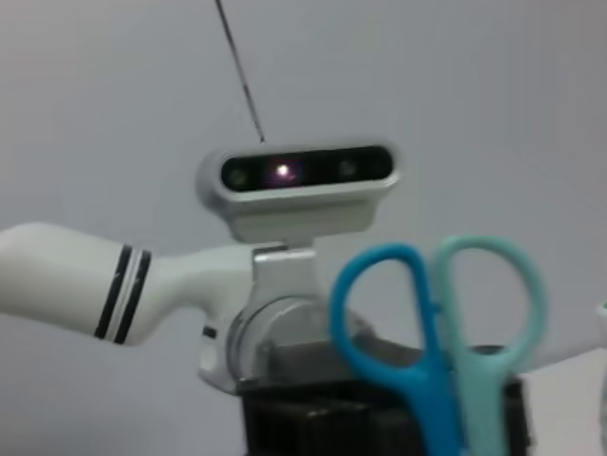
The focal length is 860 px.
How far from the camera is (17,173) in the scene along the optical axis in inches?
31.00

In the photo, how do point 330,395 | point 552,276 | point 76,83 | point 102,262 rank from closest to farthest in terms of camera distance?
1. point 330,395
2. point 102,262
3. point 76,83
4. point 552,276

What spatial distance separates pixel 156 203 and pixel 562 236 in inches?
15.85

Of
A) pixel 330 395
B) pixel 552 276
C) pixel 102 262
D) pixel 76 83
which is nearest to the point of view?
pixel 330 395

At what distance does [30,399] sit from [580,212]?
563 mm

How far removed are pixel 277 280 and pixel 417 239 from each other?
39.9 cm

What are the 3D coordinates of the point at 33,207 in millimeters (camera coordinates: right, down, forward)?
(-248, -18, 793)

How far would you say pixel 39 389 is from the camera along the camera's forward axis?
0.811m

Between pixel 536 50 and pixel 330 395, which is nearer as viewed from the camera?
pixel 330 395

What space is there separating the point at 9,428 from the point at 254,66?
1.340 ft

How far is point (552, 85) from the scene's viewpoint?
2.801ft

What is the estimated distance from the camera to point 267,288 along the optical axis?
0.473m

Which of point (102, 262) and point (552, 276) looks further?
point (552, 276)

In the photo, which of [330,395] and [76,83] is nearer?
[330,395]

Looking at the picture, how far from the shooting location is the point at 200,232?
819 millimetres

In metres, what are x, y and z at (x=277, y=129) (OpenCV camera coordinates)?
(-0.024, -0.094, 0.820)

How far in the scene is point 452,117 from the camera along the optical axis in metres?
0.843

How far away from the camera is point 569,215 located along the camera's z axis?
2.857ft

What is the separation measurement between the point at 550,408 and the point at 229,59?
0.428 m

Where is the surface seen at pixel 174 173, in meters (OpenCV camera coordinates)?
(-0.121, -0.051, 0.809)

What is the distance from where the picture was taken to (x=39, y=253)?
1.592 ft

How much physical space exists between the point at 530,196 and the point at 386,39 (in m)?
0.212

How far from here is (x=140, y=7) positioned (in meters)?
0.786
